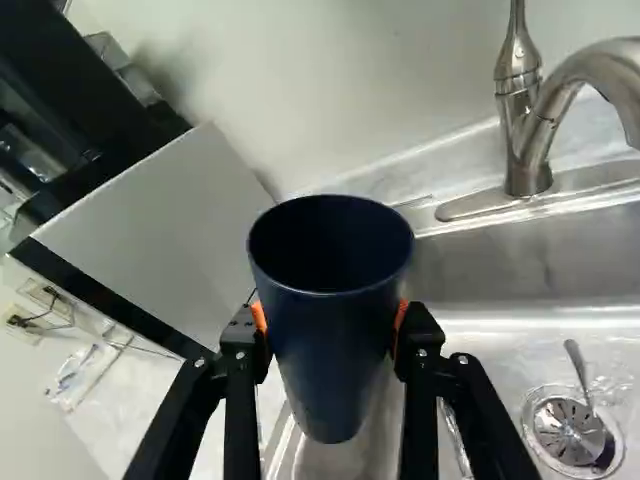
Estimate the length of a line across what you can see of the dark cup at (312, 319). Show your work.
True size ≈ 14.3 cm
Edges: (292, 406), (341, 196)
Size in the image = √((341 − 292)² + (406 − 196)²) = 216 px
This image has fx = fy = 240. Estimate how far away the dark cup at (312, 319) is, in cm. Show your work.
Distance = focal length × true size / size in the image = 240 × 14.3 / 216 = 15.9 cm
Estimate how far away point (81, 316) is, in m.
0.64
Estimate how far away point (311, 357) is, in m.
0.12
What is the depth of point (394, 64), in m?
0.38
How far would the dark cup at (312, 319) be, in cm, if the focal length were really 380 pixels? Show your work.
Distance = focal length × true size / size in the image = 380 × 14.3 / 216 = 25.2 cm
